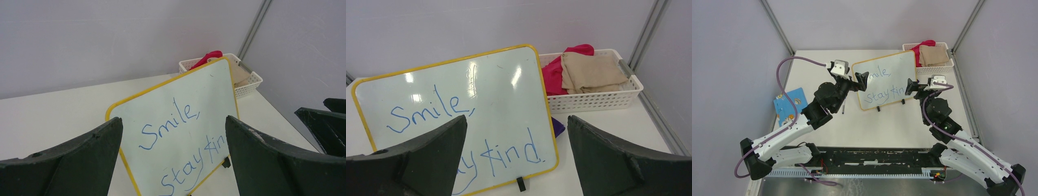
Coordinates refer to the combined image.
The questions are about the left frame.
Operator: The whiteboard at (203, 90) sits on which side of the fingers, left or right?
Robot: Right
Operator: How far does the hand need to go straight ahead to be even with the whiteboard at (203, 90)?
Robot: 0.201 m
